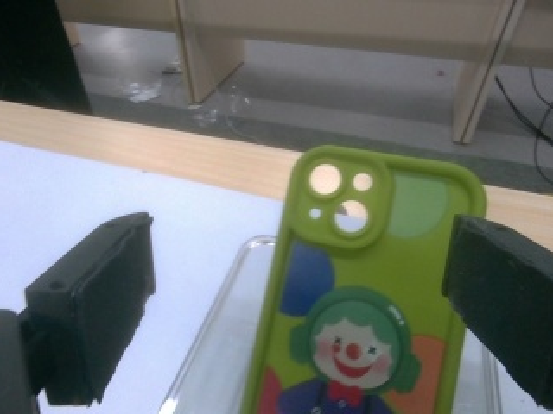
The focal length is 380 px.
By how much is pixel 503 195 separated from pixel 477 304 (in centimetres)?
28.2

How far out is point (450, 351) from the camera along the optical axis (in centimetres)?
14.7

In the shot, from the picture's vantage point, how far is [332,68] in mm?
2046

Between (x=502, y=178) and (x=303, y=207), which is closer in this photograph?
(x=303, y=207)

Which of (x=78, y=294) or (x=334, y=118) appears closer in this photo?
(x=78, y=294)

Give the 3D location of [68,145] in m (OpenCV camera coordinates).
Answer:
(-0.224, -0.066, 0.395)

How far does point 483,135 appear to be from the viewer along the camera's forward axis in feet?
5.064

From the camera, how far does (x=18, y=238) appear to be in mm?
275

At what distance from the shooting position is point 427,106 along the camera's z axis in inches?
67.92

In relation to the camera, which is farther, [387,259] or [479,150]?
[479,150]

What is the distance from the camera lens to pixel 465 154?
1444 mm

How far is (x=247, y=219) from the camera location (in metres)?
0.290

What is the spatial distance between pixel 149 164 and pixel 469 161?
1345 mm

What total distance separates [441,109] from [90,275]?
6.096 ft

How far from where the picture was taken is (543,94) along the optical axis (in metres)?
1.708

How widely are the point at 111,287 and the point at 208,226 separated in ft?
0.695

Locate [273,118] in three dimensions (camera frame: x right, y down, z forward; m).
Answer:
(-0.013, -0.389, 1.641)
